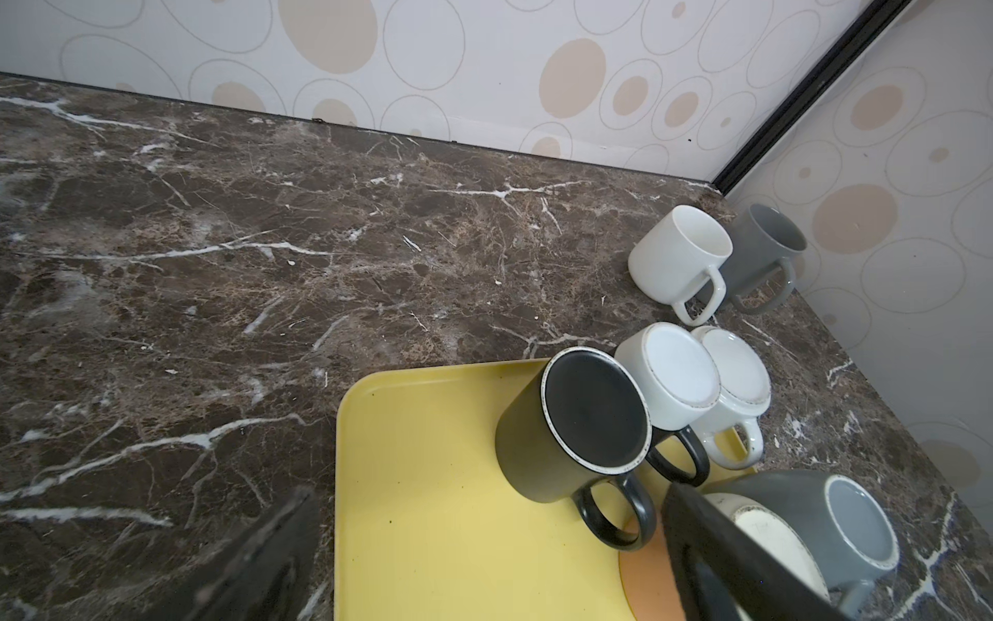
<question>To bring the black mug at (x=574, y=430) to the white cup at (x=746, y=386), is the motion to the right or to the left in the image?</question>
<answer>right</answer>
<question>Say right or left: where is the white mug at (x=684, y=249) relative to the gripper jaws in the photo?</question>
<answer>right</answer>
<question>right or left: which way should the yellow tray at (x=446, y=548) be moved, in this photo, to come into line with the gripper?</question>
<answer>right</answer>
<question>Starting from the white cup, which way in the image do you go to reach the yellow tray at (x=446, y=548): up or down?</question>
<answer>down</answer>
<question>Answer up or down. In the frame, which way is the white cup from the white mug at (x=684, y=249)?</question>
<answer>down</answer>
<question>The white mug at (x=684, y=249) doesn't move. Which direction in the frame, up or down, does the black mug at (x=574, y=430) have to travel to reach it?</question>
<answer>up</answer>
